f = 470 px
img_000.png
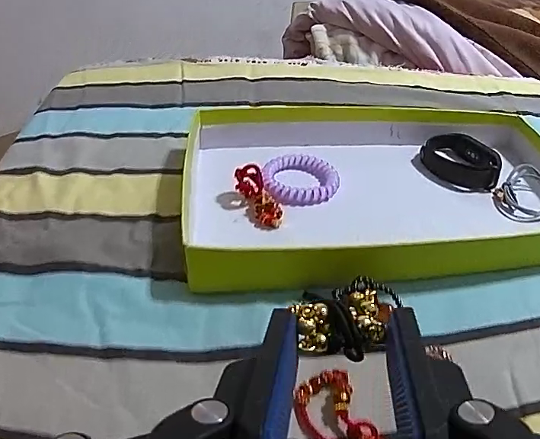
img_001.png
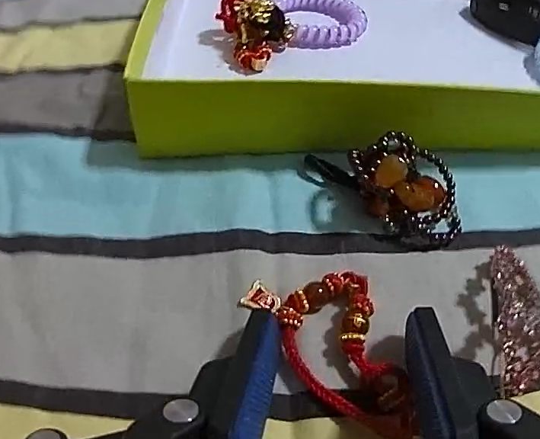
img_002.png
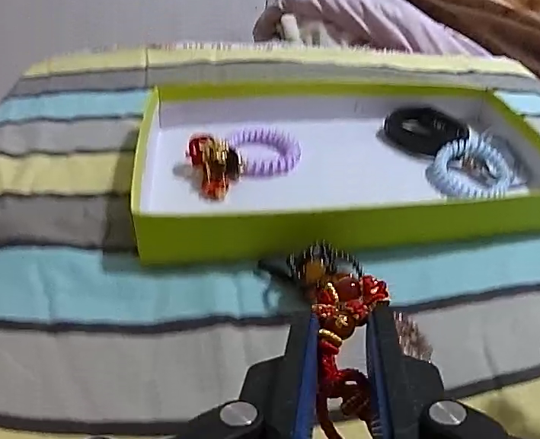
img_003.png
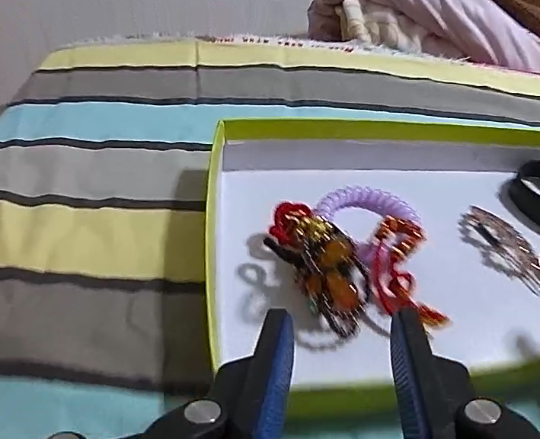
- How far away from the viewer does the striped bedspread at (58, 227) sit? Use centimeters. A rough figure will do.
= 22
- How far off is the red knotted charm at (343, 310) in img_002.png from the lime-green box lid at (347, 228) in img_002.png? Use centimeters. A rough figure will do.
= 11
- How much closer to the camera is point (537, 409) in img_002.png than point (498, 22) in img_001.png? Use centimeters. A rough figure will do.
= 5
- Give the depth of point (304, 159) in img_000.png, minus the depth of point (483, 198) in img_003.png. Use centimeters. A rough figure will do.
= 8
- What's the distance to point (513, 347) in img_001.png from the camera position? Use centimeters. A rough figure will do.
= 12
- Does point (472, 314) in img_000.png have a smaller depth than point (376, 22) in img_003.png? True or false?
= True.
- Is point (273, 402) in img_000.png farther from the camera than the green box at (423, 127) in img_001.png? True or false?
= False.
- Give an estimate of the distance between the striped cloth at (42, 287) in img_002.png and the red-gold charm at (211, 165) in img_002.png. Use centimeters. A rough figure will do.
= 12
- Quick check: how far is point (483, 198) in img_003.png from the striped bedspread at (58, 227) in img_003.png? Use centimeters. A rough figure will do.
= 24
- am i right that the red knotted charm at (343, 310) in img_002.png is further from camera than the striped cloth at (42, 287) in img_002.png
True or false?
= False.
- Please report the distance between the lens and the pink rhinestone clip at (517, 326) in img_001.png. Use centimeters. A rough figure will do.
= 12
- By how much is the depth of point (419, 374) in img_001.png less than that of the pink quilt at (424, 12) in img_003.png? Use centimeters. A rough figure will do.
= 49
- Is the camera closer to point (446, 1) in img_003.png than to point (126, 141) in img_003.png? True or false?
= False.
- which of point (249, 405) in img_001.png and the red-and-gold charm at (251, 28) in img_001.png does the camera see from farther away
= red-and-gold charm at (251, 28) in img_001.png
